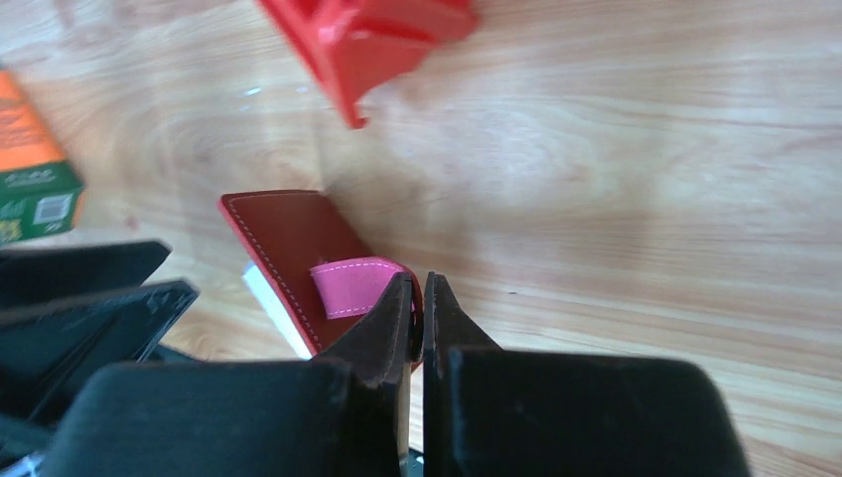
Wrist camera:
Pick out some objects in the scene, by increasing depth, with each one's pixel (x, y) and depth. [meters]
- red plastic object: [350, 48], 0.126 m
- orange and green box: [41, 193], 0.356 m

